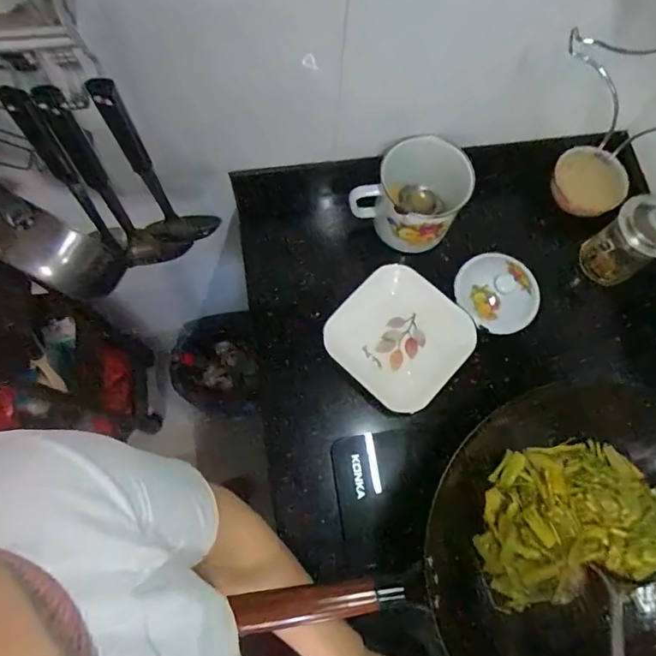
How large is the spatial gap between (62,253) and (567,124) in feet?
2.287

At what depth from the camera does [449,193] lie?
76.6cm

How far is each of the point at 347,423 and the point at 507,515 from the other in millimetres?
226

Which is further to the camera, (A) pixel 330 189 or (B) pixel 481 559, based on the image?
(A) pixel 330 189

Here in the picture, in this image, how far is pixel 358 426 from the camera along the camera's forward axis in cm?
66.5

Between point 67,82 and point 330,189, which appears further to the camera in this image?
point 330,189

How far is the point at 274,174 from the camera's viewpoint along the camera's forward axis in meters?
0.717

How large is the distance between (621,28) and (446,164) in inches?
9.66

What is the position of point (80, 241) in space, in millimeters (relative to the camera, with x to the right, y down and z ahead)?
(-273, -95, 541)

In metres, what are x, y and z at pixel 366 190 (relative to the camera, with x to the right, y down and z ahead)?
(0.053, -0.190, 0.677)

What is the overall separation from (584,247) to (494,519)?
0.416m

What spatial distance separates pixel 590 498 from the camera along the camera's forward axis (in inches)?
21.06

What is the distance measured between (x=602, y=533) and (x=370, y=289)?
0.404 metres

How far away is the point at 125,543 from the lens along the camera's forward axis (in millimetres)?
284

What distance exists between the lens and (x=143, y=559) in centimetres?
29.4

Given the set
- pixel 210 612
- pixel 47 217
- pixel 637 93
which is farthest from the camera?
pixel 637 93

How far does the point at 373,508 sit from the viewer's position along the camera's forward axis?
633 millimetres

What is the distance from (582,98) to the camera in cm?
67.2

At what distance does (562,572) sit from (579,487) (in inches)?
3.73

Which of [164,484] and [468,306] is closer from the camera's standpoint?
[164,484]

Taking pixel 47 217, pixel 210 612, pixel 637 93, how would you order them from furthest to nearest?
pixel 637 93
pixel 47 217
pixel 210 612

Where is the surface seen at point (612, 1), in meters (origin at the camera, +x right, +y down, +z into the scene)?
(0.300, -0.344, 0.518)

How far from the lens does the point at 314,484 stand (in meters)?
0.648
